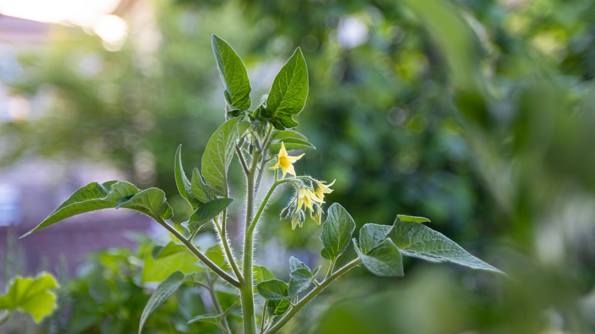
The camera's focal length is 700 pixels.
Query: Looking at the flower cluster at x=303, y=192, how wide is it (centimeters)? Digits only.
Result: 3.6
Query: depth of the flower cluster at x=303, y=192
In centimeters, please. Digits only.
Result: 39.3
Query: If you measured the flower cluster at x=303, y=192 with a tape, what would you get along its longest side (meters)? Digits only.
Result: 0.052
